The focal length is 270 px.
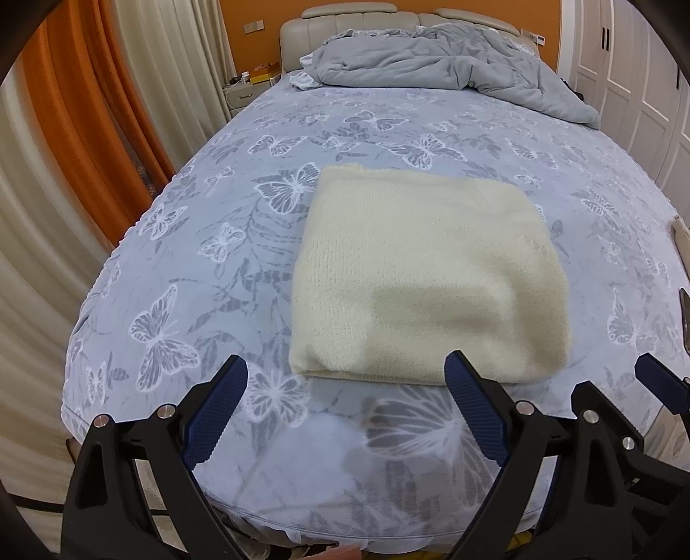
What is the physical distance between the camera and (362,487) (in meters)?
0.159

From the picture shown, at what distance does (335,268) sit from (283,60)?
186.3 centimetres

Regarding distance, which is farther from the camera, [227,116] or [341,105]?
[227,116]

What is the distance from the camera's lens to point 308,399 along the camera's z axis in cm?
20.8

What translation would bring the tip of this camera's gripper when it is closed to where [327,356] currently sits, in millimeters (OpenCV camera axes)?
(-11, 18, 49)

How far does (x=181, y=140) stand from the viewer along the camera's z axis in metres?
1.140

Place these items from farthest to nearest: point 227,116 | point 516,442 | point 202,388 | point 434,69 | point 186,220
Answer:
point 227,116, point 434,69, point 186,220, point 202,388, point 516,442

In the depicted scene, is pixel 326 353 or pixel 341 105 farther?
pixel 341 105

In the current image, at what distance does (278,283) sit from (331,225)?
96 mm

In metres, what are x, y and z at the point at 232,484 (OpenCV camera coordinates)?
(-0.095, 0.174, 0.161)

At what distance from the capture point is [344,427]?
0.628ft

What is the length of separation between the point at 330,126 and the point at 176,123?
1147mm

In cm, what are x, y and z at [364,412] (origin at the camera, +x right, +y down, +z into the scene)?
(1.7, 10.8, 19.8)

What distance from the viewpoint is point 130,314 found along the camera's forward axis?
275 mm

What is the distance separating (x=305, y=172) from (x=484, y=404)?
0.427 meters

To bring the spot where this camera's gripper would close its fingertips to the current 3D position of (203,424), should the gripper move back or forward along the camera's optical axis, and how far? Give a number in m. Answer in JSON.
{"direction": "back", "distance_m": 0.062}

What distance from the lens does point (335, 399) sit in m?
0.206

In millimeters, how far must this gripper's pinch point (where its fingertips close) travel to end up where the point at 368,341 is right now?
56

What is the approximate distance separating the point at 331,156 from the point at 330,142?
0.066 meters

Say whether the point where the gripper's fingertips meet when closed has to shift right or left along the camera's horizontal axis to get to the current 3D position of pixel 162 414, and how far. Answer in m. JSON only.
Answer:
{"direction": "left", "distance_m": 0.059}

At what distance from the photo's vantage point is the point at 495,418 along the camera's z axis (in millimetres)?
65

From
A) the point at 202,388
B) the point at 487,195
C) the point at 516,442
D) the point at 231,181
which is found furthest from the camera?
the point at 231,181

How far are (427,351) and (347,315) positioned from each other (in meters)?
0.064

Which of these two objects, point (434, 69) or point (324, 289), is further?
point (434, 69)

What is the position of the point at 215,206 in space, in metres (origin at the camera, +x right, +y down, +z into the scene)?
(-0.209, -0.119, 0.387)

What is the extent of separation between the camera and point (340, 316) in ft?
0.617

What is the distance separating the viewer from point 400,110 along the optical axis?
1.992 feet
